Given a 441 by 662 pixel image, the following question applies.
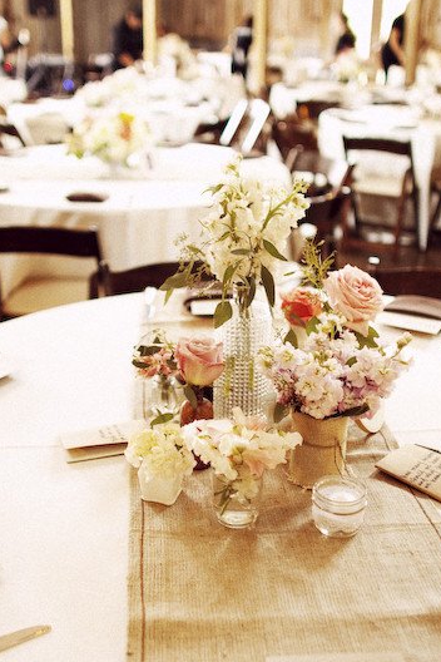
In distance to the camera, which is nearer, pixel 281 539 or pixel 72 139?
pixel 281 539

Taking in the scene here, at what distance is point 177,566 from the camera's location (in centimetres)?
109

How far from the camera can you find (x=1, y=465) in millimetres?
1335

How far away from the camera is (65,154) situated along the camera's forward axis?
411 centimetres

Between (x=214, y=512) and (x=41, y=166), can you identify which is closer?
(x=214, y=512)

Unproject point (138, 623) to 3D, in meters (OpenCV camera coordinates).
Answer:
(-0.10, 0.37, 0.98)

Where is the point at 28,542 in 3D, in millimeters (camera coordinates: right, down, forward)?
(-287, 314, 1137)

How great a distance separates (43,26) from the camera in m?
15.7

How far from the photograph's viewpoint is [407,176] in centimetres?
516

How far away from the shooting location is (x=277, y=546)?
1.14 meters

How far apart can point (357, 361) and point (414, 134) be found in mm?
4812

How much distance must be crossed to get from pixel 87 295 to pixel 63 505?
7.02 feet

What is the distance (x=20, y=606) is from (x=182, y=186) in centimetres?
301

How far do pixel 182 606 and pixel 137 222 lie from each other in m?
2.44

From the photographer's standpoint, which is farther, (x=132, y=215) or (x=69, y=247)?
(x=132, y=215)

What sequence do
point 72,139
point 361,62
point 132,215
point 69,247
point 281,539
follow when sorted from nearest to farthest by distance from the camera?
point 281,539, point 69,247, point 132,215, point 72,139, point 361,62

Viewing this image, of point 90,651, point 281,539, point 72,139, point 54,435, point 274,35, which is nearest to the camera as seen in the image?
point 90,651

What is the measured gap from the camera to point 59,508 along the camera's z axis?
122 centimetres

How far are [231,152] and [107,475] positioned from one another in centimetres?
340

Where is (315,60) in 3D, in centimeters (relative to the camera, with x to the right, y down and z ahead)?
(146, -418, 1190)

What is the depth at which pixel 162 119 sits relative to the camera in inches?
259

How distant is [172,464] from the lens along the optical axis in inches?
44.9

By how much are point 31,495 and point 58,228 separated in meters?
1.48
